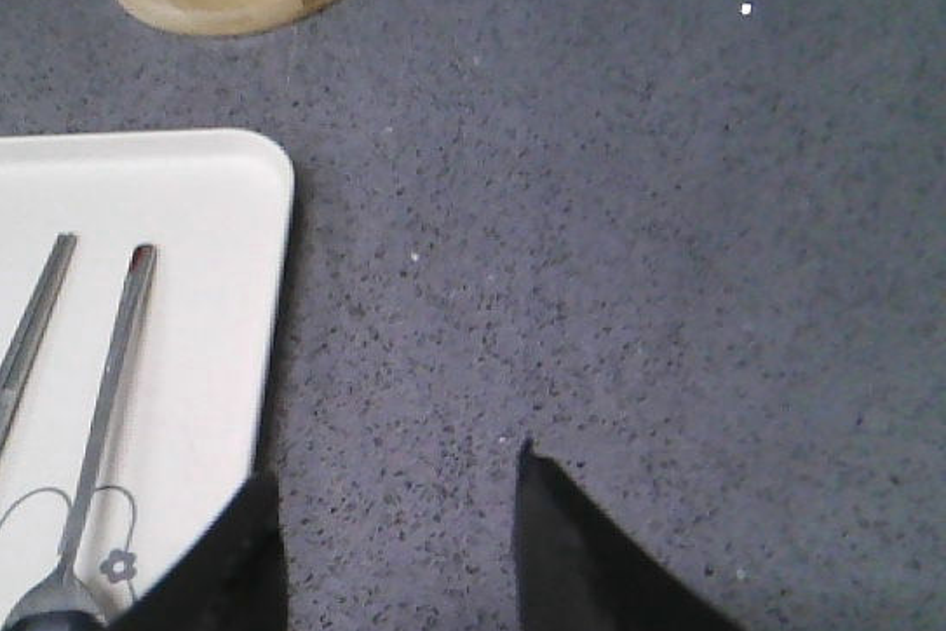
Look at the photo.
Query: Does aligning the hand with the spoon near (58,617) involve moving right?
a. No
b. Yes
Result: a
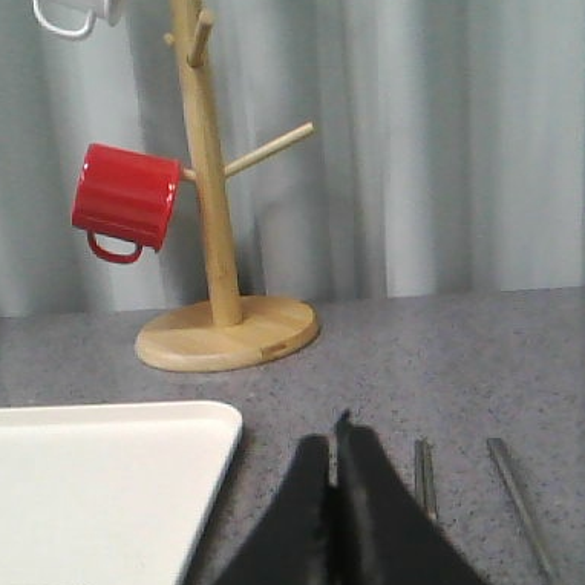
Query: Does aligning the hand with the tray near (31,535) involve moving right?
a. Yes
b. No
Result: b
